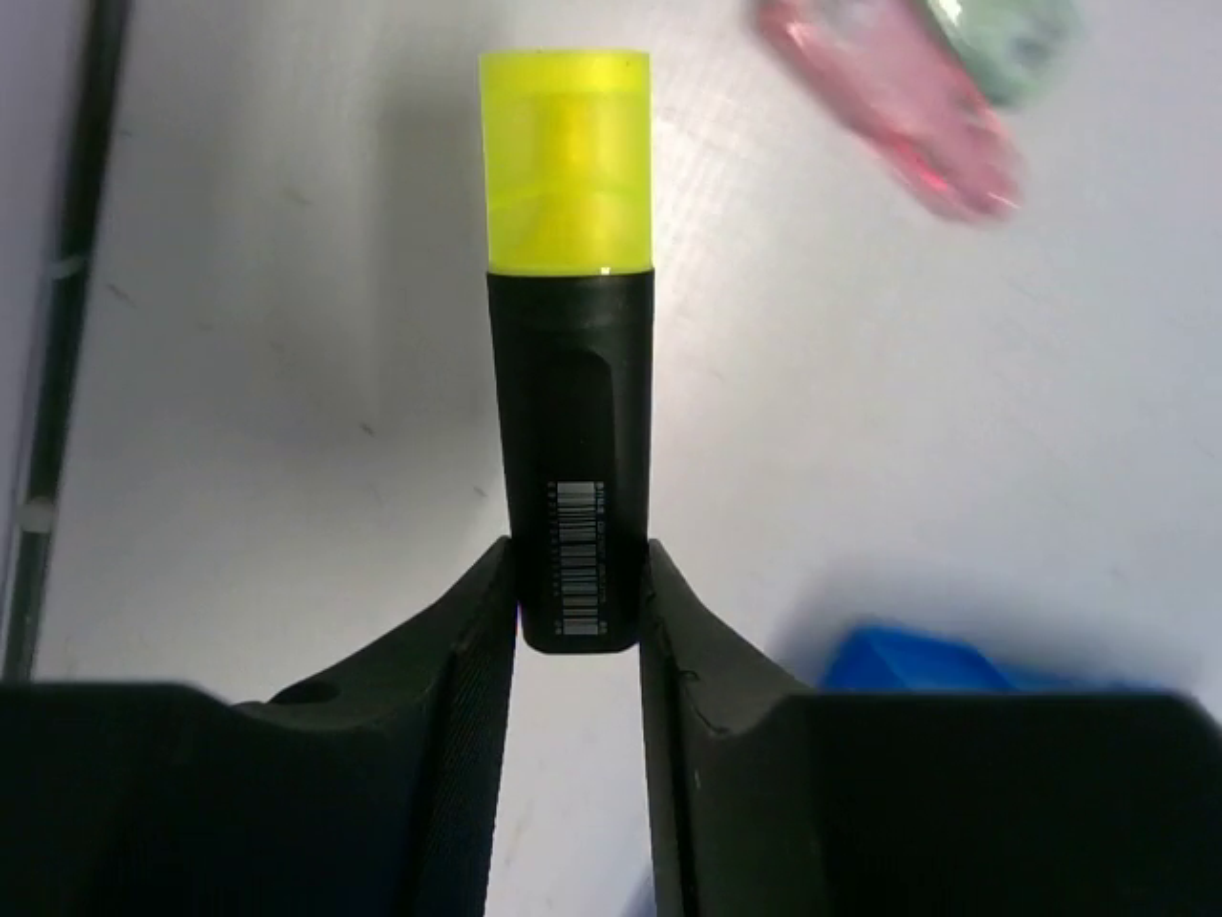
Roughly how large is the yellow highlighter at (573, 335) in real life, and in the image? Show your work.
Real size ≈ 10.0 cm
Endpoints: (563, 52), (585, 651)
Size in the image = √((585 − 563)² + (651 − 52)²) = 599 px
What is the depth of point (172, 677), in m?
0.214
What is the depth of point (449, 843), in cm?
7.8
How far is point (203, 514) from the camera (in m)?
0.196
